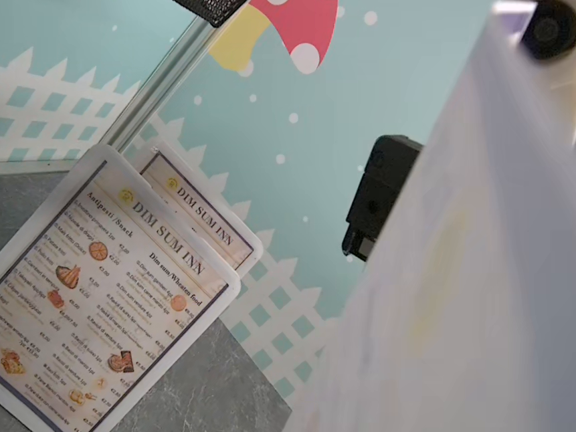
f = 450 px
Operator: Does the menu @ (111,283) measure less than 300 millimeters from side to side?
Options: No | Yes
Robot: Yes
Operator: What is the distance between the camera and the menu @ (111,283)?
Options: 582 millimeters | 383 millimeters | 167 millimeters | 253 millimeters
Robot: 383 millimeters
